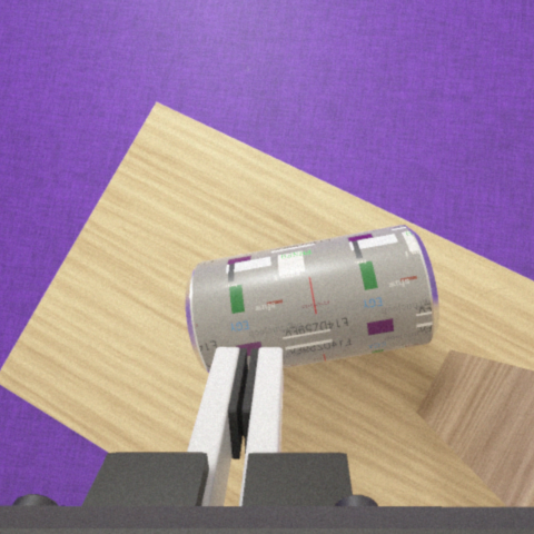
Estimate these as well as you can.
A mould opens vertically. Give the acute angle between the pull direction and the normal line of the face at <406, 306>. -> 20 deg
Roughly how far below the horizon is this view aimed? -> 79 deg
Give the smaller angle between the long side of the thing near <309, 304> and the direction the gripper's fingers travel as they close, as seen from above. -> 10 deg
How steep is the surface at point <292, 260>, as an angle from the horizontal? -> 39 deg
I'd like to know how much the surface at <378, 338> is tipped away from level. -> 49 deg
